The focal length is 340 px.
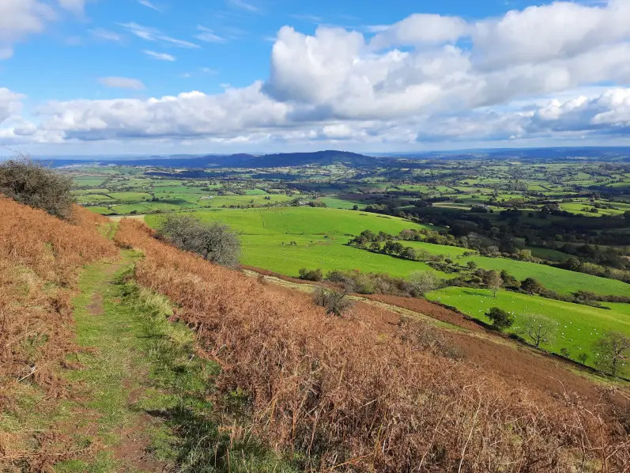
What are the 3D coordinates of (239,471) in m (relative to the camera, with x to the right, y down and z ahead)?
(-1.14, 3.57, 5.11)

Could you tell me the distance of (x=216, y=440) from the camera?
6035mm

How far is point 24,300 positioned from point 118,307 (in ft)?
9.85

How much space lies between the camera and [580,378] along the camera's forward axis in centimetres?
3147

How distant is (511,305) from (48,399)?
223ft

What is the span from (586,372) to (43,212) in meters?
52.0

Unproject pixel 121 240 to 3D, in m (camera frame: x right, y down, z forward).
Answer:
(-14.59, 0.33, 25.38)

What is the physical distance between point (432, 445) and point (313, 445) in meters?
2.11

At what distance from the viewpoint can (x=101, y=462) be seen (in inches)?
210

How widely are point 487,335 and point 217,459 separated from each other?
43355 millimetres

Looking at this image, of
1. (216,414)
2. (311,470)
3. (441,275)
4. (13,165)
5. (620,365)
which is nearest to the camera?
(311,470)

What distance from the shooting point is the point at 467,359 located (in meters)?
24.3

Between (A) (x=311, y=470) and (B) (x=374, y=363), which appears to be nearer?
(A) (x=311, y=470)

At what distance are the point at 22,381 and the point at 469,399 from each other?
9241mm

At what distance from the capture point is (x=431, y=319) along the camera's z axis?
138 feet

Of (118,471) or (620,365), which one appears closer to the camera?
(118,471)

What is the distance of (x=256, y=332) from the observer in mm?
9891

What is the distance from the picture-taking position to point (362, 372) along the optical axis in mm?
7621

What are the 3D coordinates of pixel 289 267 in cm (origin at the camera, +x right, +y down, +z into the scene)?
(-544, 671, 7238)

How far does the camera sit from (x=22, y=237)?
1426 cm

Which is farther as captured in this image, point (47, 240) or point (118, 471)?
point (47, 240)

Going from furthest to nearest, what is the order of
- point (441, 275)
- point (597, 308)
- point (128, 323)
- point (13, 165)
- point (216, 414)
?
point (441, 275) → point (597, 308) → point (13, 165) → point (128, 323) → point (216, 414)

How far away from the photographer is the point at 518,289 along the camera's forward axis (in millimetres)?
75938
